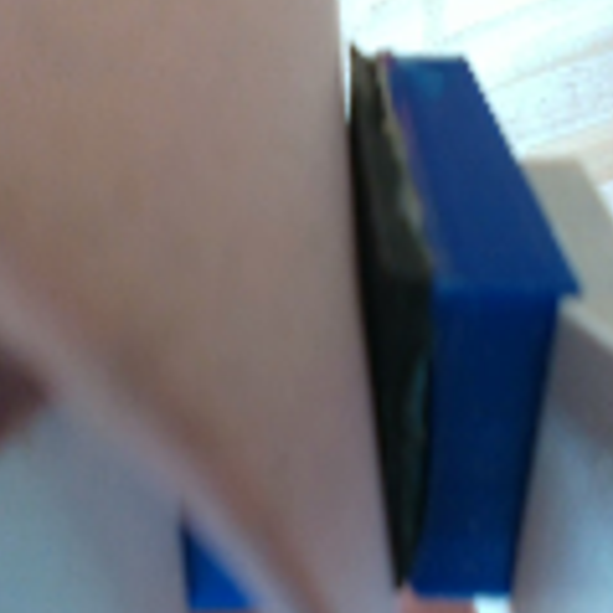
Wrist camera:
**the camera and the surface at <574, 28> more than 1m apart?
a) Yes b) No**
b) No

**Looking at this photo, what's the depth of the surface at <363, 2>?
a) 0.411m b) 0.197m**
a) 0.411m

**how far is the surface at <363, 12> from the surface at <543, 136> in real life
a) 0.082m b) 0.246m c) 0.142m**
c) 0.142m

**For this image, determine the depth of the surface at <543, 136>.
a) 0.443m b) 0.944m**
a) 0.443m

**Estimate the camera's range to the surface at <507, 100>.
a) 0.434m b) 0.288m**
a) 0.434m

